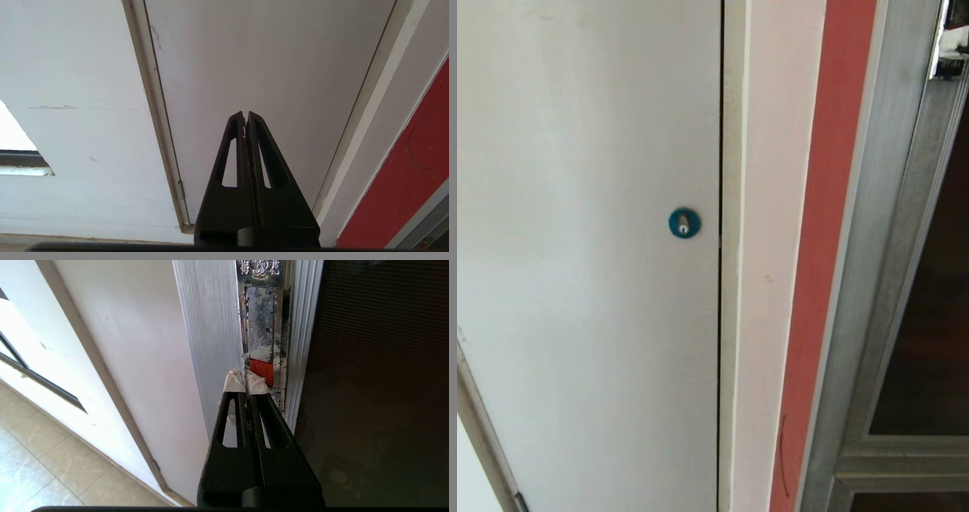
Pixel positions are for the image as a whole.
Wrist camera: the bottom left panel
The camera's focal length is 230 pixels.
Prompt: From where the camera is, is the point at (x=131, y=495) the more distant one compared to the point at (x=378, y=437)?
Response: Yes

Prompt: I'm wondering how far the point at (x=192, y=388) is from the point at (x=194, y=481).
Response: They're about 0.63 m apart.

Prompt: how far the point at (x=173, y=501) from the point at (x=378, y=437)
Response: Close to 1.29 m.

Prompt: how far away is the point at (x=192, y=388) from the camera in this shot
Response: I'd say 0.53 m.

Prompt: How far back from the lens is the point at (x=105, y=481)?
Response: It's roughly 1.63 m from the lens.

